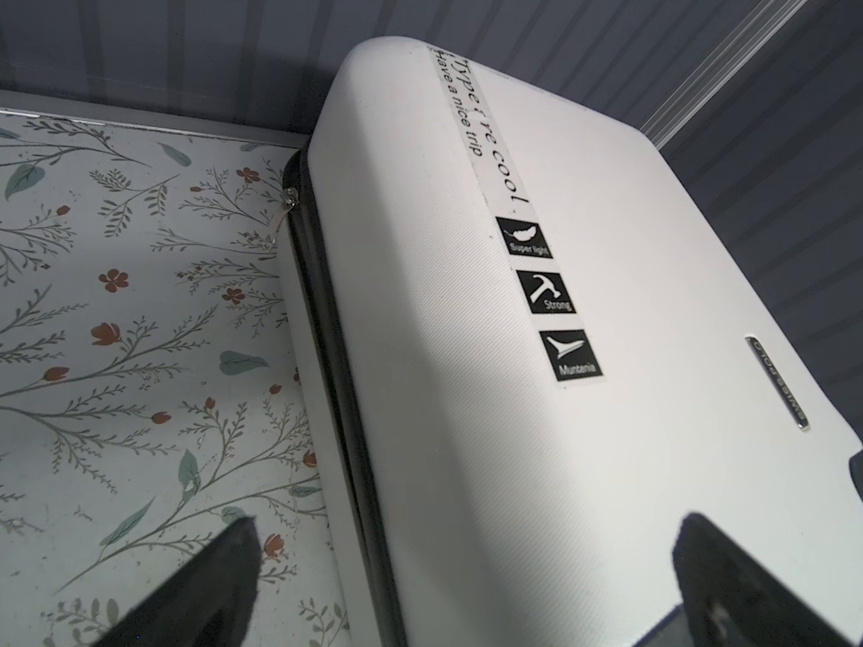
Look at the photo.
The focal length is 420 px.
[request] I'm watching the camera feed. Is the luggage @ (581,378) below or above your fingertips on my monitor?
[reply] In the 2D image, the luggage @ (581,378) is above the fingertips.
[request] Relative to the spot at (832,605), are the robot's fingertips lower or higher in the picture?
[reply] The robot's fingertips are higher in the picture.
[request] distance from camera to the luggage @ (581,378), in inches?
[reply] Roughly 6.6 in from the viewpoint.
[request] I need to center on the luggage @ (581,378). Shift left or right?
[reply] The luggage @ (581,378)? right.
